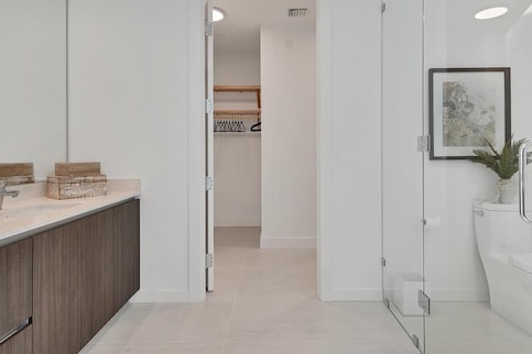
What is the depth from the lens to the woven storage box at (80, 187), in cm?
253.1
